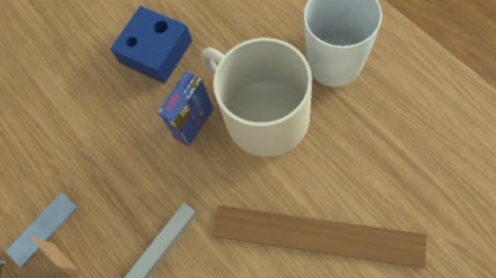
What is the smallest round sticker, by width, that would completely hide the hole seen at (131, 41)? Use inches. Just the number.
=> 0.5
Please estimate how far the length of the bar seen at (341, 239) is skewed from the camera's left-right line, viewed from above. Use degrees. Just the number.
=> 9
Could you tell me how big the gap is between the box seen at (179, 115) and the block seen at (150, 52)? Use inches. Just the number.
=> 1.9
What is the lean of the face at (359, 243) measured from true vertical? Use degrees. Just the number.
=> 90
